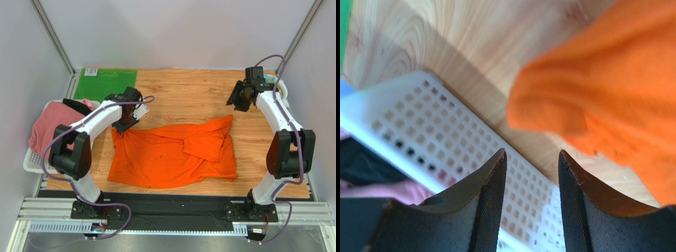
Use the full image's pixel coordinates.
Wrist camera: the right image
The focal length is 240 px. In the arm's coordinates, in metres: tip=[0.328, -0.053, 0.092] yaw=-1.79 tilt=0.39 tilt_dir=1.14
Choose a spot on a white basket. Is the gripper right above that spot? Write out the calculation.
White basket: pixel (436, 136)
Spot straight below the gripper: (560, 98)
Gap right in the picture ≈ -0.099 m
Gap up in the picture ≈ -0.045 m
Picture right, in the arm's axes = (cos(yaw), sin(yaw)) = (cos(-1.79), sin(-1.79)) = (-0.217, -0.976)
Picture up, in the arm's axes = (-sin(yaw), cos(yaw)) = (0.976, -0.217)
Move = gap right * picture right + gap up * picture up = -0.099 * (-0.217, -0.976) + (-0.045) * (0.976, -0.217) = (-0.022, 0.106) m
New position = tip + move = (0.328, -0.053) + (-0.022, 0.106) = (0.306, 0.053) m
Length of the move = sqrt((-0.022)^2 + 0.106^2) = 0.108 m
Lined up (within 0.02 m)? 0.108 >= 0.02, so no
